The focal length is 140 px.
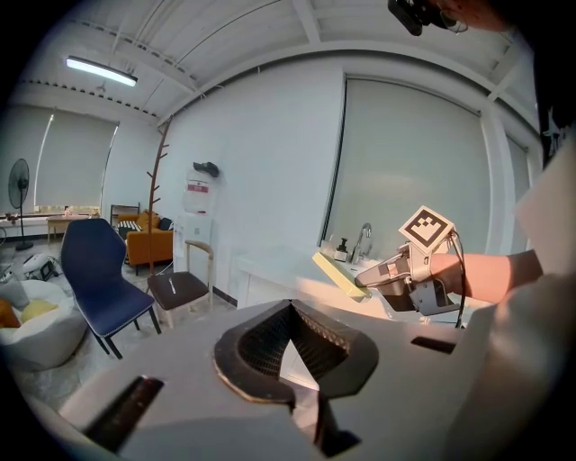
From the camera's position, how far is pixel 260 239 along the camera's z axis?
111.1cm

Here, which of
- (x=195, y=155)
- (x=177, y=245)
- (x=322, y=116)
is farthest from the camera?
(x=195, y=155)

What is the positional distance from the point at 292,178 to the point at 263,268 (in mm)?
752

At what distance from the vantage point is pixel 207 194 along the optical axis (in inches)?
49.94

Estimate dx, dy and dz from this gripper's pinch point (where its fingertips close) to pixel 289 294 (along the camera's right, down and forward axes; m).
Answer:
(0.000, 0.184, 0.357)

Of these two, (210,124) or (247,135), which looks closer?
(247,135)

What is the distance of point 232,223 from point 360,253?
109.3 centimetres

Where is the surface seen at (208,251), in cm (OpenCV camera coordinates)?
(-56.8, 15.7, 89.1)

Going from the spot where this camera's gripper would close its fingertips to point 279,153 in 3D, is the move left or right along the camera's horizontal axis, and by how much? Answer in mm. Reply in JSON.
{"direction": "left", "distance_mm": 72}

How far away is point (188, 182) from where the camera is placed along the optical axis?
110.9 cm

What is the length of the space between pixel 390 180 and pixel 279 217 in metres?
0.910

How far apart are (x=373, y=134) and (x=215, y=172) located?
151.7 centimetres

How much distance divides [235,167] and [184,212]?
2.243ft

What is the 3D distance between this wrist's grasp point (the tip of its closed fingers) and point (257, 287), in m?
0.465

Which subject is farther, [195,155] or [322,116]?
[195,155]

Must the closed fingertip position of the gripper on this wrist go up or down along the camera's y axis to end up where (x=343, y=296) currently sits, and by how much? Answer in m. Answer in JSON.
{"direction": "down", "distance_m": 0.159}

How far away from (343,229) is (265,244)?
2.084 feet

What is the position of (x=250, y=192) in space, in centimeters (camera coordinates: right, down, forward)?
(-32.1, -33.2, 114.4)

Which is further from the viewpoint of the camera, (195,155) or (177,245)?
(195,155)

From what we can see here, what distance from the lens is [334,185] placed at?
40.12 inches

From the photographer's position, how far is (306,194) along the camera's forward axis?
0.951 meters

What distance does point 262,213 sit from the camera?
1.100 metres

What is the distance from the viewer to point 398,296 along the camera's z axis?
20.0 centimetres

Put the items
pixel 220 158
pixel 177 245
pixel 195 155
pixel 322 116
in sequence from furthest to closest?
pixel 195 155 > pixel 220 158 > pixel 177 245 > pixel 322 116

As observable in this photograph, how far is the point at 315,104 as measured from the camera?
2.930 ft

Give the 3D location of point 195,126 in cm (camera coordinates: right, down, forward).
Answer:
(-144.9, -164.3, 159.1)

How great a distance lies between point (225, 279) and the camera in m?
1.299
